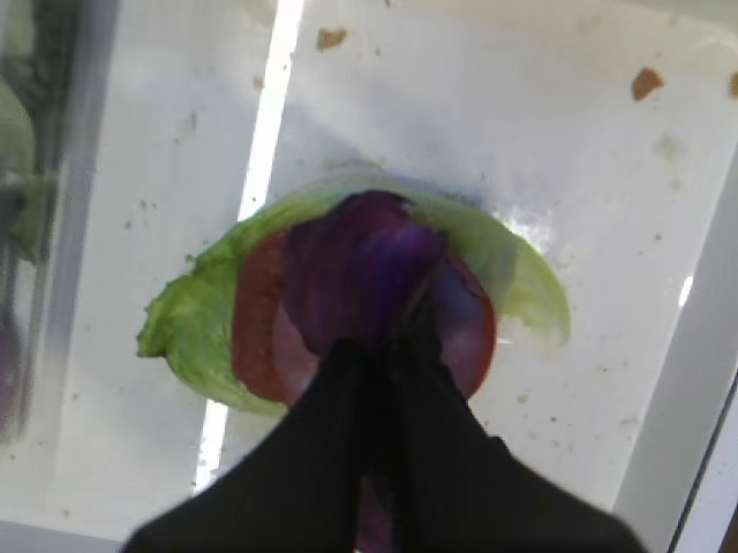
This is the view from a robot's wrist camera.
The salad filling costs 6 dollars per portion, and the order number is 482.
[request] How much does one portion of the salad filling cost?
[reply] One portion of the salad filling costs 6 dollars.
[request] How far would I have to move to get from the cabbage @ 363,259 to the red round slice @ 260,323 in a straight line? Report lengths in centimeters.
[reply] 5.7
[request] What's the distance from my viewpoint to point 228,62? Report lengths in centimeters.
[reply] 18.3
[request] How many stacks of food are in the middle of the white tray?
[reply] Just one
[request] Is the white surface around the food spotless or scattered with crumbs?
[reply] It is scattered with crumbs.
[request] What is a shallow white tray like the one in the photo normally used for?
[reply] Holding or carrying things
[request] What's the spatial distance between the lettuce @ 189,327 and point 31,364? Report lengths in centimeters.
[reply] 6.5
